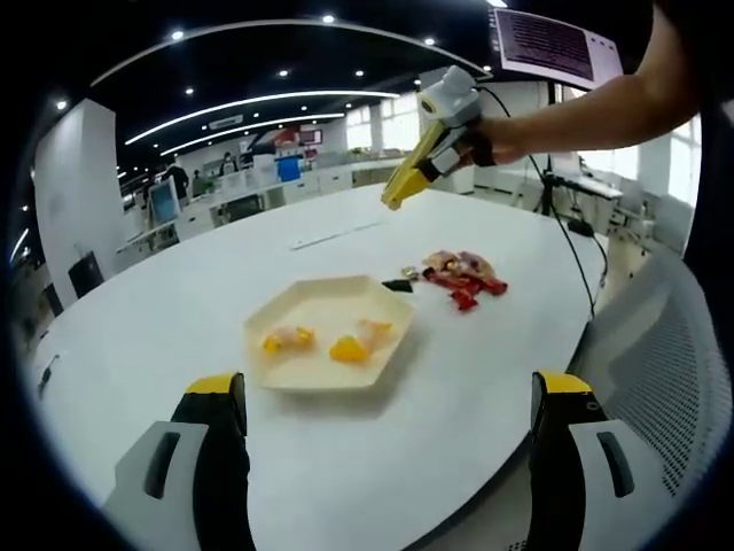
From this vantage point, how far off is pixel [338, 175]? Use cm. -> 256.0 cm
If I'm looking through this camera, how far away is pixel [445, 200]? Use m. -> 0.922 m
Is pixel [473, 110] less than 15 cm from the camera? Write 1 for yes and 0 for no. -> 0
